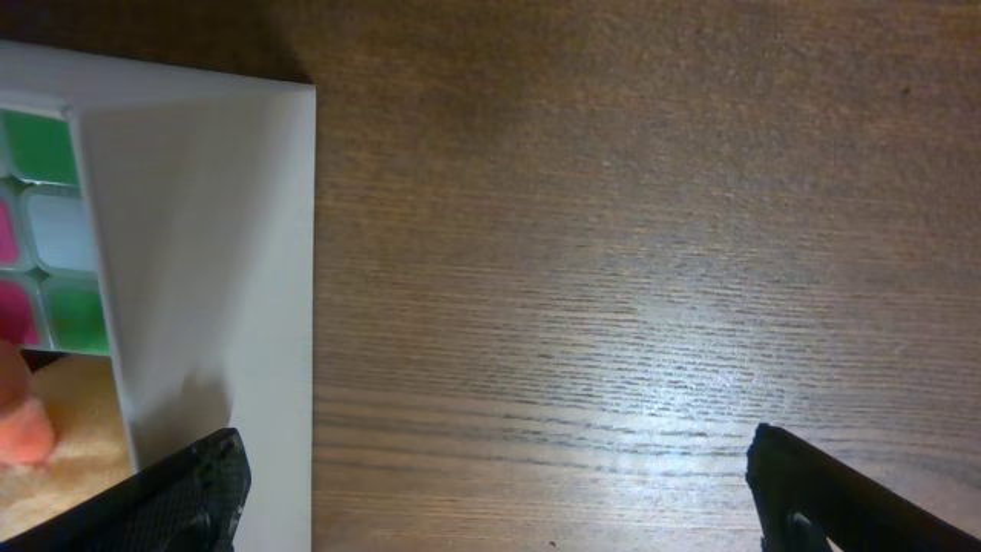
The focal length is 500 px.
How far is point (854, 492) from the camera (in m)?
0.065
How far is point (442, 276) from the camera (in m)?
0.165
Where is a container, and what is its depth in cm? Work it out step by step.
Location: (52, 207)
Endpoints: (49, 186), (68, 276)
Apparent size = √((68 - 49)² + (276 - 186)²) = 92 px
Physical size ≈ 1.8 cm
Depth = focal length · physical size / apparent size = 500 · 1.8 / 92 = 9.8 cm
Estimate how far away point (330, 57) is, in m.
0.140
